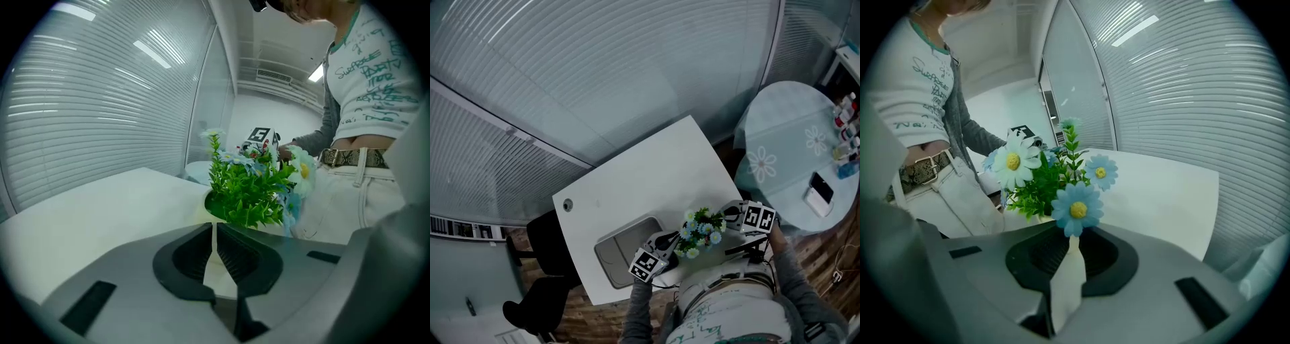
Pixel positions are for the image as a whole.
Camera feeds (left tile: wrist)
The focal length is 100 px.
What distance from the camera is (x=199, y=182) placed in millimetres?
536

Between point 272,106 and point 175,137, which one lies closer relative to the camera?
point 175,137

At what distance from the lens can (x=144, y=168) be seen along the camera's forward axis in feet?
1.399

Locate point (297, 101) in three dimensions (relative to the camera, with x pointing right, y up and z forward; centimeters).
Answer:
(245.1, 212.0, 215.3)

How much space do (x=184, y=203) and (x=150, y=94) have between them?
1.888 feet

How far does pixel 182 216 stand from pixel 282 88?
11.657ft

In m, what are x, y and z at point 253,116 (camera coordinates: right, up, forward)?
(1.097, 1.610, 2.623)

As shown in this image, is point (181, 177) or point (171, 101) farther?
point (181, 177)

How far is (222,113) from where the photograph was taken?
5.595 ft

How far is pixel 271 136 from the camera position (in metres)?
0.227

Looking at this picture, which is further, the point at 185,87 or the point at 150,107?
the point at 185,87

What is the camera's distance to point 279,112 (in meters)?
2.443

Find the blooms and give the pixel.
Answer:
[303, 170]

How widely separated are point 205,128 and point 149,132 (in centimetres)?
83.1

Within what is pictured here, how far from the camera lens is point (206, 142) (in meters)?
1.363

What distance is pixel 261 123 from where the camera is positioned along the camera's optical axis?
2608 mm

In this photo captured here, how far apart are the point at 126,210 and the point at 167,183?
17.2 centimetres

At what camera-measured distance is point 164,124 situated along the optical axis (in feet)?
1.920
